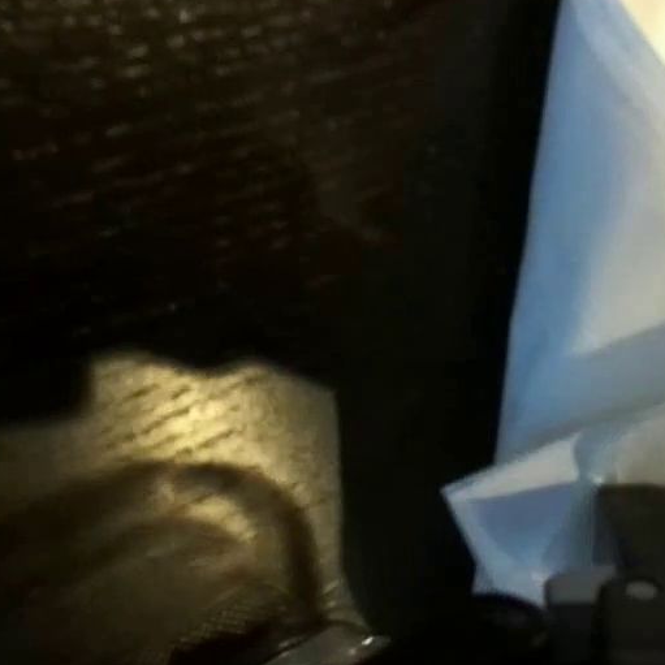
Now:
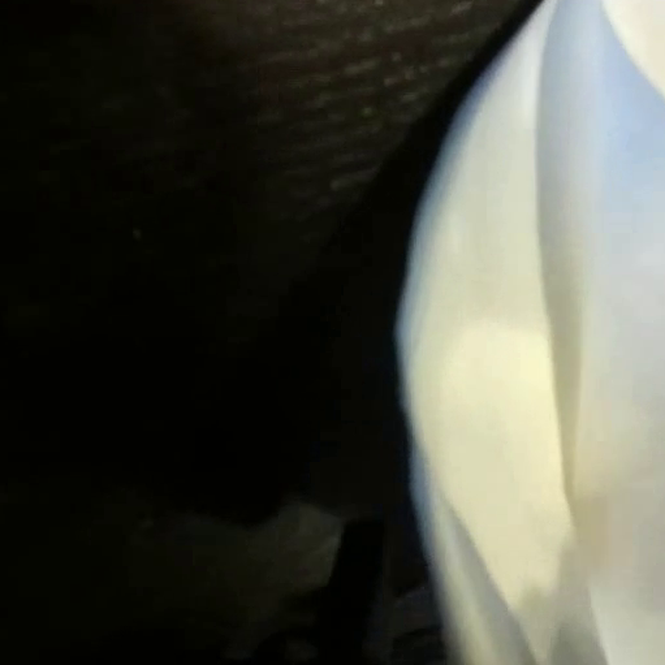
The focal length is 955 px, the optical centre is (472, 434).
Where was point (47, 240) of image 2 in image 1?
out of view
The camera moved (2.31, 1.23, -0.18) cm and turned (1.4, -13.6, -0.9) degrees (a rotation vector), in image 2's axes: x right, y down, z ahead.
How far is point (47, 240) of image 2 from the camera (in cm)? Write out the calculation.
Same point in image 1: out of view, so can't triangulate
Depth ≈ 13.3 cm
